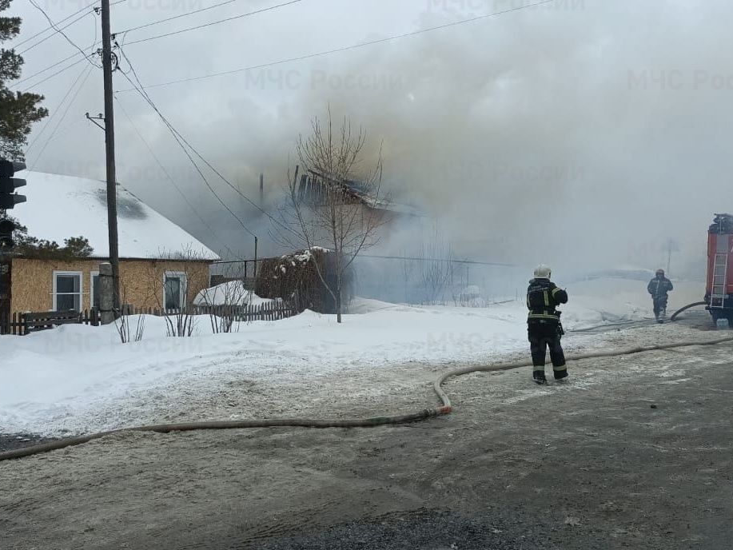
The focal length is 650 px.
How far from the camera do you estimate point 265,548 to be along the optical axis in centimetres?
335

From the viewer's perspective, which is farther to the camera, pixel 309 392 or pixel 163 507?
pixel 309 392

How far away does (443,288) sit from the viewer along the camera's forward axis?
2128cm

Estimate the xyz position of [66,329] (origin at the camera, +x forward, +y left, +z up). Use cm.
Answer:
(1126, 520, -95)

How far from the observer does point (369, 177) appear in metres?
16.5

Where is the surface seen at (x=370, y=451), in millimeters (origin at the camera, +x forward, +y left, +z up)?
(5090, -31, -1378)

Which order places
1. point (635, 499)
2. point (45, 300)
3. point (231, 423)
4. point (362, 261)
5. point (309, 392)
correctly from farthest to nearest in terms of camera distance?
1. point (362, 261)
2. point (45, 300)
3. point (309, 392)
4. point (231, 423)
5. point (635, 499)

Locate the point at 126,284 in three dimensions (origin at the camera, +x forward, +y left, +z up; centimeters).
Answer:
(1835, 677, -26)

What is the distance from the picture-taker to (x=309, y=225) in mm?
17822

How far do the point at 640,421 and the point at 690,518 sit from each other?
2.35 metres

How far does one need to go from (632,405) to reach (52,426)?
5.74 meters

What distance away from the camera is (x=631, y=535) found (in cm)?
340

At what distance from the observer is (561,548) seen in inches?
128

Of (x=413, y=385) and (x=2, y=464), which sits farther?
(x=413, y=385)

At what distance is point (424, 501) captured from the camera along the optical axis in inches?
155

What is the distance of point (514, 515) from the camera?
3697 mm

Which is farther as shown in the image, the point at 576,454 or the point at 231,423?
the point at 231,423

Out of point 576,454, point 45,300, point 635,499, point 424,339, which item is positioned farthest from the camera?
point 45,300

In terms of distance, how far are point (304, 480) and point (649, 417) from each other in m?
3.42

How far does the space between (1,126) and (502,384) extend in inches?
401

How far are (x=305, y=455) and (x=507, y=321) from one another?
1076 cm

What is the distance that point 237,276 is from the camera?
20.9 meters

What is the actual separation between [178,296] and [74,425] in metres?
13.9
